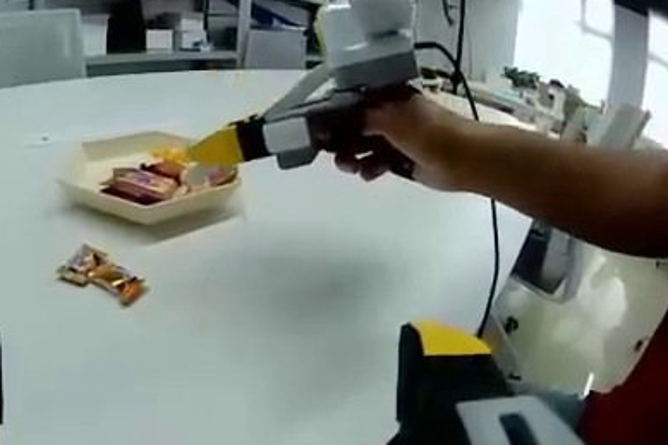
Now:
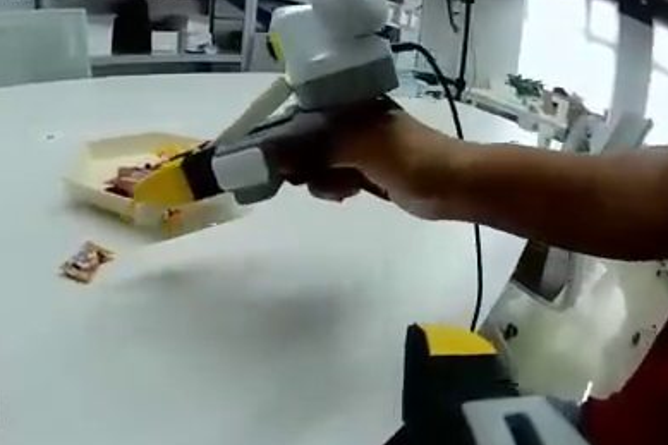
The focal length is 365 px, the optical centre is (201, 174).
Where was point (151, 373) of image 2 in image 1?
[150, 377]
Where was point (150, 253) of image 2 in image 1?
[148, 253]
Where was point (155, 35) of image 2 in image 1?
[149, 33]
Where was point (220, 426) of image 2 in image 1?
[219, 429]
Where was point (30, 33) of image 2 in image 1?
[24, 34]
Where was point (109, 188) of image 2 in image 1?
[104, 189]
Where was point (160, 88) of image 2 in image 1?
[155, 87]
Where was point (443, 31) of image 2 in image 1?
[439, 24]
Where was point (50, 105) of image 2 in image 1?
[45, 106]
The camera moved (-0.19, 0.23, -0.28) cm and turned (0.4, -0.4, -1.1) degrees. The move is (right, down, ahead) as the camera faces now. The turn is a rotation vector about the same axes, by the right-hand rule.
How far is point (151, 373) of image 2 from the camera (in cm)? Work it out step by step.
In image 1: (150, 377)
Lens distortion: too large to triangulate
Depth by eye ≈ 20.0 cm
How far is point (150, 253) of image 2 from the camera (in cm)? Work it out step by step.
In image 1: (148, 253)
Lens distortion: small
With the camera's turn undone = (148, 253) rotated by (-0.4, 0.4, 1.1) degrees = (149, 255)
Shift in y = 255 - 253 = 2 px, too small to triangulate
Depth by eye ≈ 31.7 cm
